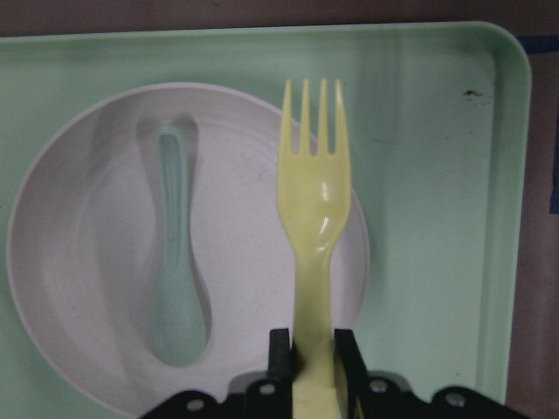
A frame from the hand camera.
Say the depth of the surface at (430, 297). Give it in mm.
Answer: 264 millimetres from the camera.
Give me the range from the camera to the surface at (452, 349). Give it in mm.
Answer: I'd estimate 271 millimetres.
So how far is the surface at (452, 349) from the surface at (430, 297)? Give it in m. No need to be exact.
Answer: The distance is about 0.04 metres.
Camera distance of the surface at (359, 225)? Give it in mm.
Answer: Around 248 millimetres.
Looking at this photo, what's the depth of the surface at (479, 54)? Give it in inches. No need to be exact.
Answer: 9 inches.
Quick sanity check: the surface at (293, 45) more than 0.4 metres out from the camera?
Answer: no
